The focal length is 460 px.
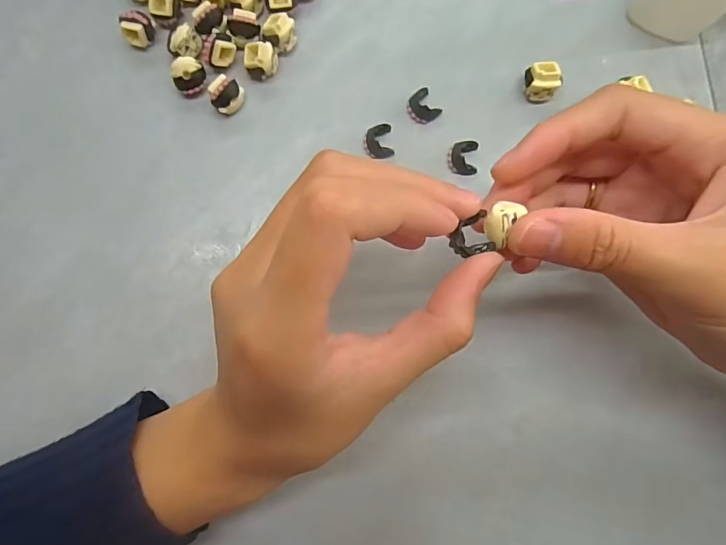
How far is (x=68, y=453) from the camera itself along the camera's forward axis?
0.618 feet

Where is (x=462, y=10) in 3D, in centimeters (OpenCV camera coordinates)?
(5.0, -13.2, 23.9)

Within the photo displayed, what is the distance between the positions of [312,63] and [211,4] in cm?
5.6

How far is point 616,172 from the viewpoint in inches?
7.04

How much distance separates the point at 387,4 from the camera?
0.240 m

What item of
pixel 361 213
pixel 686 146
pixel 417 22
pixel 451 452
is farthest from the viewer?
pixel 417 22

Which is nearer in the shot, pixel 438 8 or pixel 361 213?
pixel 361 213

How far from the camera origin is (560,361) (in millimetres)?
217

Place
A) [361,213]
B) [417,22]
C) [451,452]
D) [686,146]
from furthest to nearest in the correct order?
1. [417,22]
2. [451,452]
3. [686,146]
4. [361,213]

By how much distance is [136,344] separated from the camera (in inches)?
8.52

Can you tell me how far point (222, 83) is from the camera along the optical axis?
0.217 metres

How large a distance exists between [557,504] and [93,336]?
227 millimetres

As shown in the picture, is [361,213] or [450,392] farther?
[450,392]

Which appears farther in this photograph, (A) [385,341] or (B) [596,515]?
(B) [596,515]

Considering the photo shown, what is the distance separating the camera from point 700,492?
0.218 metres

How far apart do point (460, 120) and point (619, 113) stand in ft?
0.283

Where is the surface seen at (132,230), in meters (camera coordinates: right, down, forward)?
(-0.113, -0.020, 0.219)

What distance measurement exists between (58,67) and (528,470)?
303 millimetres

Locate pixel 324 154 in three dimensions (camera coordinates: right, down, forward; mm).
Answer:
(-11, -34, 132)

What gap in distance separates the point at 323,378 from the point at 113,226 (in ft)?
0.480

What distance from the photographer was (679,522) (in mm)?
217

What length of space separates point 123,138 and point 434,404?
199mm

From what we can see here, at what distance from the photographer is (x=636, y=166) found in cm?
17.6
